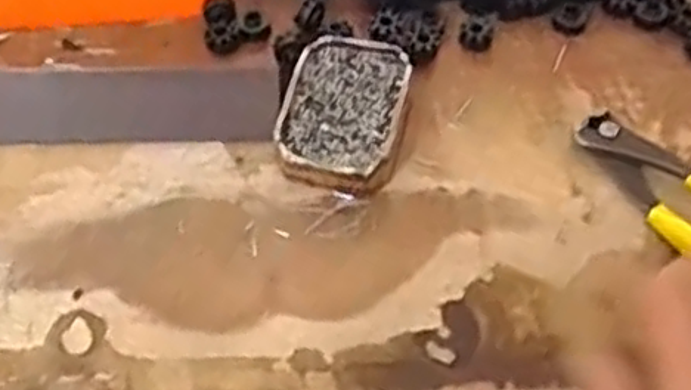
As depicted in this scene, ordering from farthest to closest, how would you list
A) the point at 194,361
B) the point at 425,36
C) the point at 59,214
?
the point at 425,36 → the point at 59,214 → the point at 194,361

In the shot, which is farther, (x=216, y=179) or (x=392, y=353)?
(x=216, y=179)

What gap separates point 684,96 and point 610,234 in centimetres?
10.3

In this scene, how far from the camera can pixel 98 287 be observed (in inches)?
17.28

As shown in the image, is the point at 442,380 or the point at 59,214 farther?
the point at 59,214

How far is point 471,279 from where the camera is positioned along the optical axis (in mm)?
442

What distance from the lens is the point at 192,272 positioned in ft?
1.46

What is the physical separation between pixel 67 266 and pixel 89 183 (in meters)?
0.05

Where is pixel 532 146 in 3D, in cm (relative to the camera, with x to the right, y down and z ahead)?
(9.7, -2.5, 48.7)

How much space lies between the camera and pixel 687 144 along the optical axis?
19.15 inches

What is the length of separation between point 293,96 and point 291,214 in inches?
2.48

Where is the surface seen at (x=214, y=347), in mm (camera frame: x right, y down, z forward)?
(-59, 69, 419)

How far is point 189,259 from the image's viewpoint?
44.8 cm

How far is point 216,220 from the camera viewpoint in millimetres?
460

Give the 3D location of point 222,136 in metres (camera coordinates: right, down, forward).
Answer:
(-0.066, -0.031, 0.492)

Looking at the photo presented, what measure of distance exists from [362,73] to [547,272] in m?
0.14

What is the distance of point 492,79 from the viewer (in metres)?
0.51

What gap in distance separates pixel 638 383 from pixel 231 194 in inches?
8.76

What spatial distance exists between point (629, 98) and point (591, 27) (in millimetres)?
54

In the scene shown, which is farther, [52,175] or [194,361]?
[52,175]

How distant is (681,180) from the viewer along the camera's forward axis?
1.534 feet

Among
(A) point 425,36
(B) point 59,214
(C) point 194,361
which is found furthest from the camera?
(A) point 425,36

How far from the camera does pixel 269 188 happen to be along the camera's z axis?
47.1cm
